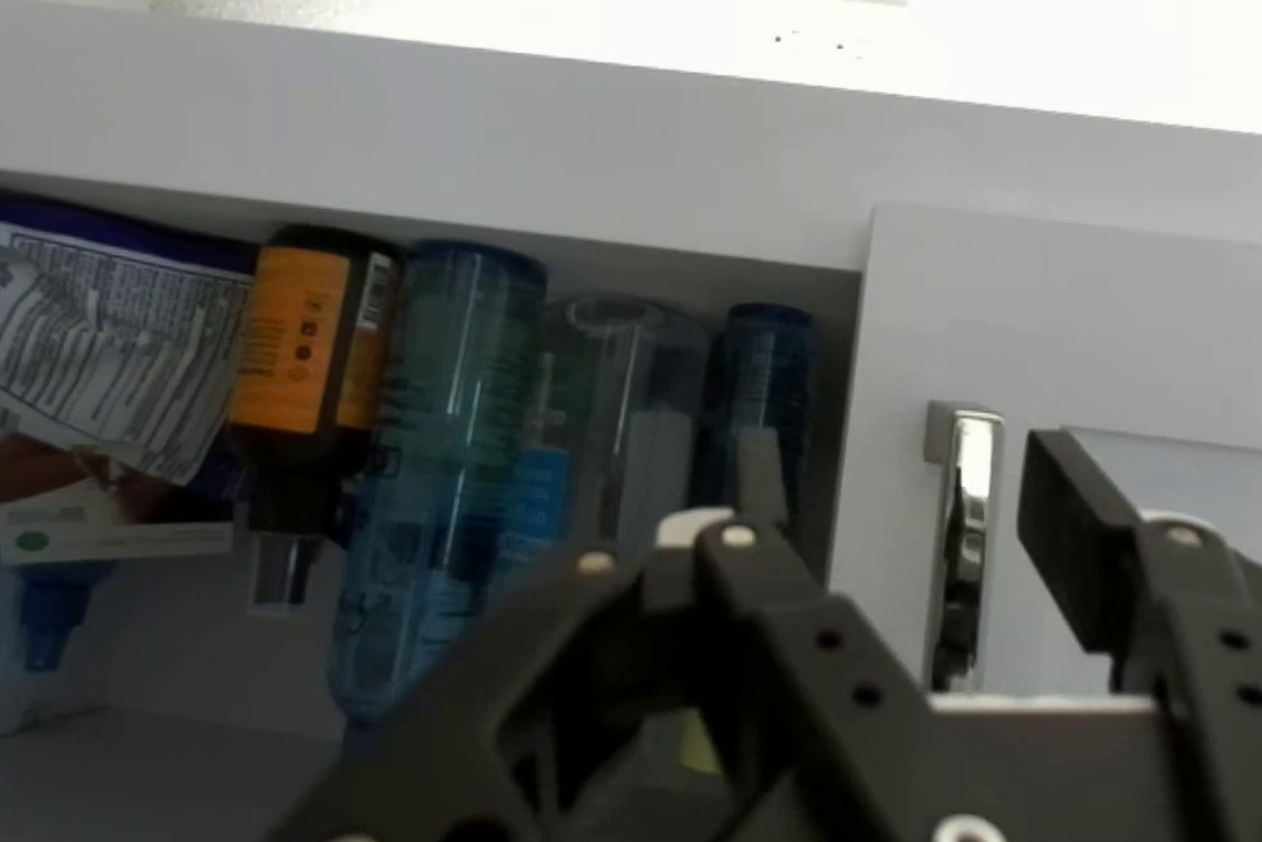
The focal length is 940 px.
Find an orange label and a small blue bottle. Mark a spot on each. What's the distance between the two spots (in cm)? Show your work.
Orange label: at (301, 277), depth: about 29.6 cm
Small blue bottle: at (432, 504), depth: about 29.7 cm
Difference across the image: about 8.2 cm
Depth difference = 29.7 - 29.6 = 0.1 cm
Distance = sqrt(difference across the image^2 + depth difference^2) = sqrt(8.2^2 + 0.1^2) = 8.2 cm
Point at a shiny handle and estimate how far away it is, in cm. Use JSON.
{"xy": [961, 424], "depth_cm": 22.2}
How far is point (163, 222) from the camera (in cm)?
32.9
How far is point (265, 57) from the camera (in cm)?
29.8
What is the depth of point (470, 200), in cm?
29.1
